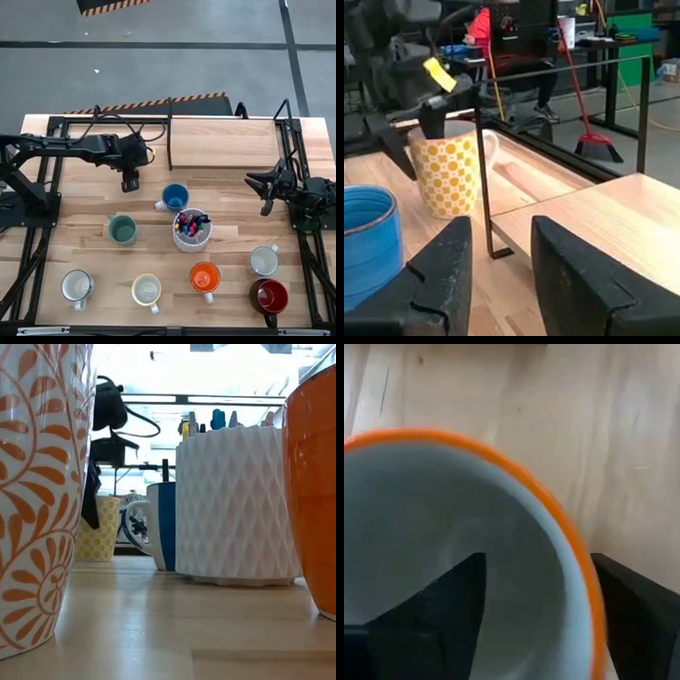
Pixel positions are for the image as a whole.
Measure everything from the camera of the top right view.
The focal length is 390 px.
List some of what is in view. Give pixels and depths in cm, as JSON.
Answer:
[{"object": "pale yellow patterned mug", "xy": [450, 172], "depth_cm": 44.8}]

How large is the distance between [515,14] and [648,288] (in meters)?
2.746

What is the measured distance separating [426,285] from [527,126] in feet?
2.347

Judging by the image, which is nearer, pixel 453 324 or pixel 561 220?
pixel 453 324

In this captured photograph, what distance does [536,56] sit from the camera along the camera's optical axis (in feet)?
9.078

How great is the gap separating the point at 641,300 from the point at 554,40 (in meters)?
2.850

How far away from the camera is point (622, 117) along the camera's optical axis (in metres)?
3.587

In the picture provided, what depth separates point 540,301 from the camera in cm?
9.6

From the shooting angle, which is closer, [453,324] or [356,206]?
[453,324]

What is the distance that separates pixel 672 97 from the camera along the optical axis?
424.5 centimetres

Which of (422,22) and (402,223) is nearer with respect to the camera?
(422,22)

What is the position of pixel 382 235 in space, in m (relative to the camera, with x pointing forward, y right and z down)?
(0.284, -0.097, 0.050)

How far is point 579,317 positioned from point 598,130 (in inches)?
133.43

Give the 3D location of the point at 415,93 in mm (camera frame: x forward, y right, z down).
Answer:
(425, -108, -82)

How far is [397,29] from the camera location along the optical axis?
388mm

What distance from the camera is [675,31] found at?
467.5 cm

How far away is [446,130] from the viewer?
0.491m

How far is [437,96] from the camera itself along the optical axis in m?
0.451
